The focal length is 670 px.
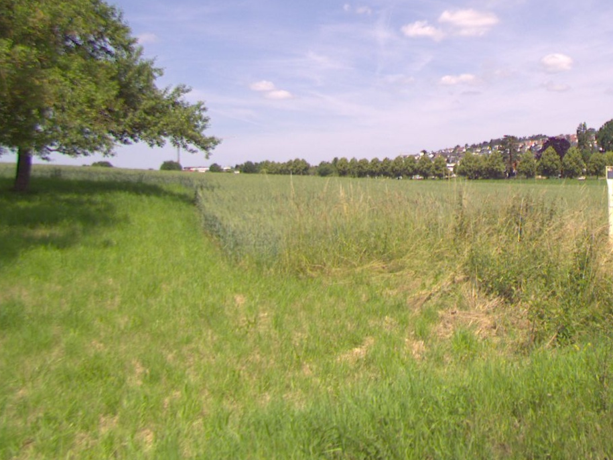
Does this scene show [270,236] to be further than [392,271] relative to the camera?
Yes

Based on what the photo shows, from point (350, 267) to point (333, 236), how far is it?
51 centimetres

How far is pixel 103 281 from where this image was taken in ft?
30.7

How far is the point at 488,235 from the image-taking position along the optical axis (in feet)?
31.5

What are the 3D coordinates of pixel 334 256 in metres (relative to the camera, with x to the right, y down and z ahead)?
(0.42, 0.36, 9.53)

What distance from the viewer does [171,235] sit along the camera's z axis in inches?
554

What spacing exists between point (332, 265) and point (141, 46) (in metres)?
18.6

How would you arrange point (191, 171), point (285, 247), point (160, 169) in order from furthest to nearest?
point (160, 169), point (191, 171), point (285, 247)

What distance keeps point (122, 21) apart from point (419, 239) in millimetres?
16617

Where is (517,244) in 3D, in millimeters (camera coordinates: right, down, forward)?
(2804, 206, 8590)

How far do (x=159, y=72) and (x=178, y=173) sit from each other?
6.72 m

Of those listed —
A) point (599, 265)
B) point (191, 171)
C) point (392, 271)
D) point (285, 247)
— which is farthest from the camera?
point (191, 171)

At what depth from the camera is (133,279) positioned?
30.6 ft

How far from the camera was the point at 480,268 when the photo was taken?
7.93 metres

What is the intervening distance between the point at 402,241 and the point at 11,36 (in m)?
10.2

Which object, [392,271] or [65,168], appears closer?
[392,271]

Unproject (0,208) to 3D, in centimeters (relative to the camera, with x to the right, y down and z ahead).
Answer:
(-712, -55, 1750)

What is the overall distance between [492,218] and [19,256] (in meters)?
7.20

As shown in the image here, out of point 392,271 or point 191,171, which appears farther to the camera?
point 191,171

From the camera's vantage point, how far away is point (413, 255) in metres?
9.24

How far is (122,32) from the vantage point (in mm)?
22363

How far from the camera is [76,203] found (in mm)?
19722

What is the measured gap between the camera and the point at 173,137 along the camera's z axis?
74.9ft
